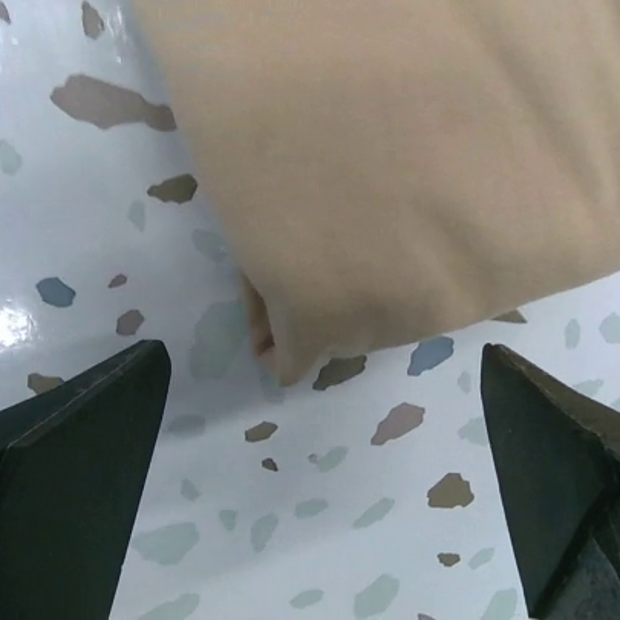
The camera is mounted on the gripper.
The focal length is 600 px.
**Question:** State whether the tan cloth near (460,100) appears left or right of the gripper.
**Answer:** right

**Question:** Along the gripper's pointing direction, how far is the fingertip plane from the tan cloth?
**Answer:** ~5.2 centimeters

